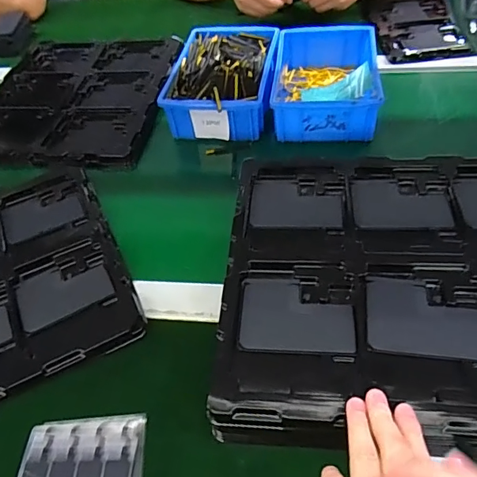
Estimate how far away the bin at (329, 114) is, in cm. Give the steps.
Endpoints: (326, 26), (326, 142)
True size ~ 15.9 cm
Size in pixels = 142 - 26 = 116 px
Focal length ~ 450 px
Distance = focal length * true size / size in pixels = 450 * 15.9 / 116 = 61.7 cm
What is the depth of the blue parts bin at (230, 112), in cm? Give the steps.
Endpoints: (160, 92), (271, 92)
True size ~ 15.8 cm
Size in pixels = 271 - 160 = 111 px
Distance = focal length * true size / size in pixels = 450 * 15.8 / 111 = 64.1 cm
